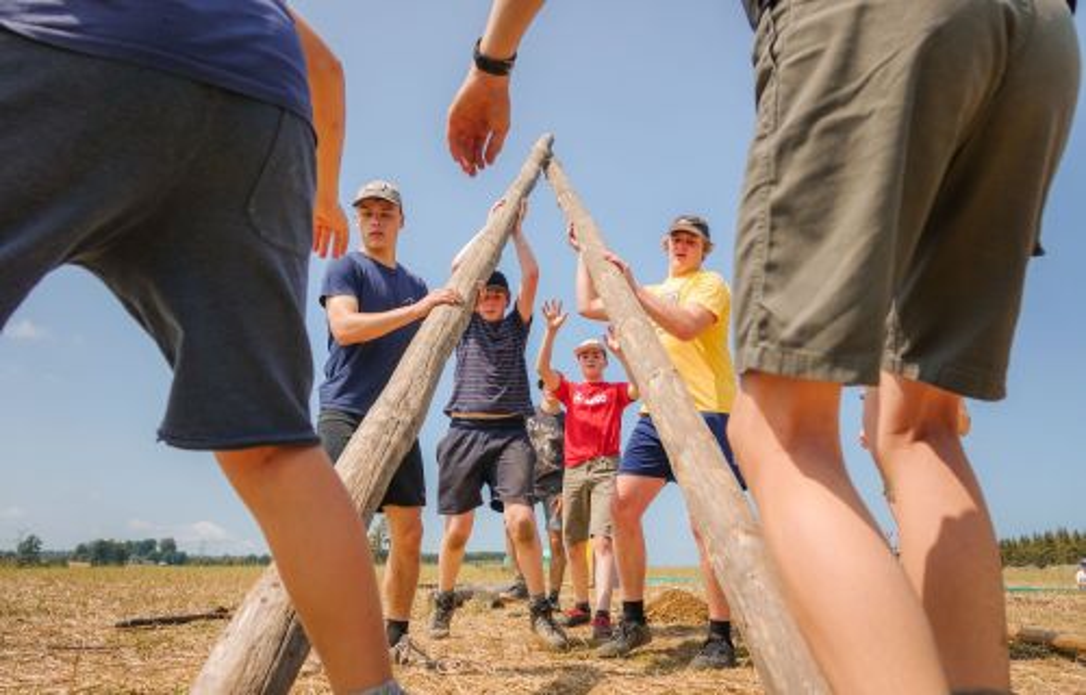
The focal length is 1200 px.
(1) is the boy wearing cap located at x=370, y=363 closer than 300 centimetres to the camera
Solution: no
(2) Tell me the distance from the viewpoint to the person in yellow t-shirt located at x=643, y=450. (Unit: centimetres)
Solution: 458.7 centimetres
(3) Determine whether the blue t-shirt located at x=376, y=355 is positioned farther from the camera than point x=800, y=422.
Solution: yes
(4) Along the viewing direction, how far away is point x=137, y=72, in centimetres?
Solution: 220.4 centimetres
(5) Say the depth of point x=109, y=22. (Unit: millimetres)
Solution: 2196 millimetres
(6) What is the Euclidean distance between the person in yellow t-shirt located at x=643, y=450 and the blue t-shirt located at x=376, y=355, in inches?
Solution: 42.5 inches
